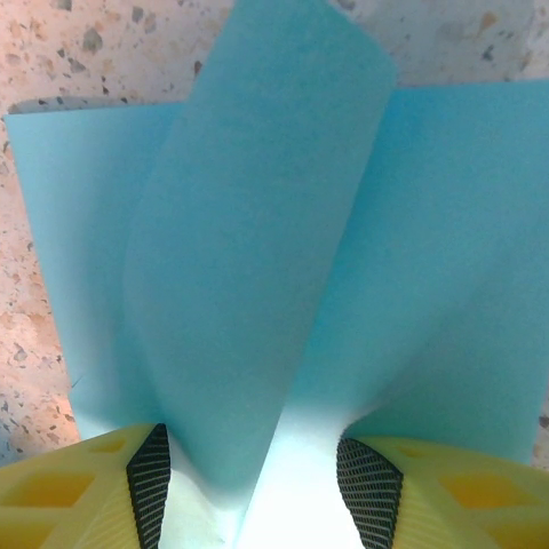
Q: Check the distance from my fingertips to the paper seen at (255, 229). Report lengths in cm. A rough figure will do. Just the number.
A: 5
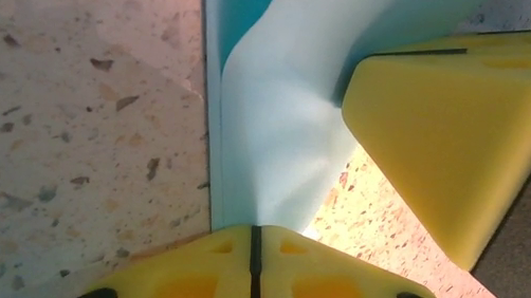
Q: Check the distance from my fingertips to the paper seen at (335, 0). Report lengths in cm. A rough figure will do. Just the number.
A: 6
